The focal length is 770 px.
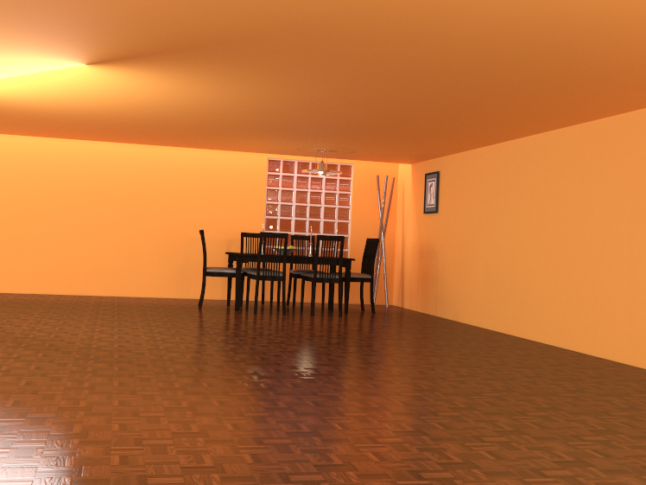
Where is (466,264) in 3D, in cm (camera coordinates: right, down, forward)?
(142, 21, 766)

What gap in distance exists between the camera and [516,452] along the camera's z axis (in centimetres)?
279

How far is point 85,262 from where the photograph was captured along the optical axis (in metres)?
8.61

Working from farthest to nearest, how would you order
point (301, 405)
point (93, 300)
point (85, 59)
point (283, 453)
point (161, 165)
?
point (161, 165) → point (93, 300) → point (85, 59) → point (301, 405) → point (283, 453)

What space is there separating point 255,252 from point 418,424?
18.4 ft

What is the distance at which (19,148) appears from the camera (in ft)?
27.6

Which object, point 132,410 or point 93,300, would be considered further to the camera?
point 93,300

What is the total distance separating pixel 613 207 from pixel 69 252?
5.81 meters

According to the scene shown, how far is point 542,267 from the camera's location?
6.33 m

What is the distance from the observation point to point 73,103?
5871 millimetres

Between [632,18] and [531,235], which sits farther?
[531,235]

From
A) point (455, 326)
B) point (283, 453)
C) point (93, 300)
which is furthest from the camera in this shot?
point (93, 300)

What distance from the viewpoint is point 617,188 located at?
5.44 meters

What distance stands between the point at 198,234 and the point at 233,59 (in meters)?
4.90

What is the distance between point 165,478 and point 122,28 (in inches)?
91.2

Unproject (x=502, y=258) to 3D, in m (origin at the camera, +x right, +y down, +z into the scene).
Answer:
(1.61, 0.14, 6.98)

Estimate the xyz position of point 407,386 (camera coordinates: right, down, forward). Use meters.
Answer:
(0.43, 0.73, 3.97)

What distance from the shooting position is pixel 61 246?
28.0 ft

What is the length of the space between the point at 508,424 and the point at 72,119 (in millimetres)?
4962

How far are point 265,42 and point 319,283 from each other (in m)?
5.70

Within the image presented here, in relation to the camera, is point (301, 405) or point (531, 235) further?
point (531, 235)

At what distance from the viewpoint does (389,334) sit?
20.8ft

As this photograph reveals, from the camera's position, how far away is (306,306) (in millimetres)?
8695
